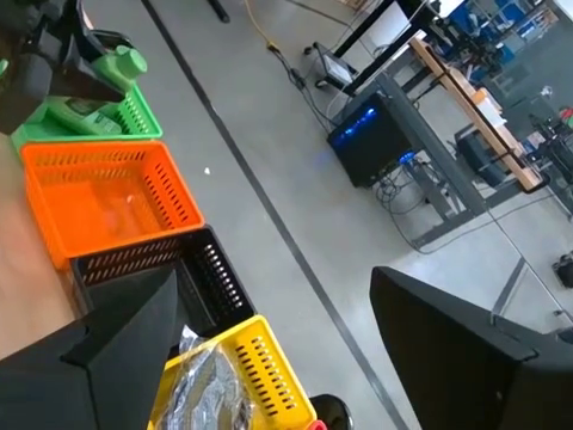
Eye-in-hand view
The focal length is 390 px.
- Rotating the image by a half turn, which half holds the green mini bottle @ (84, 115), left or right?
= right
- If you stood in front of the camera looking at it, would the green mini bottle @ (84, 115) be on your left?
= no
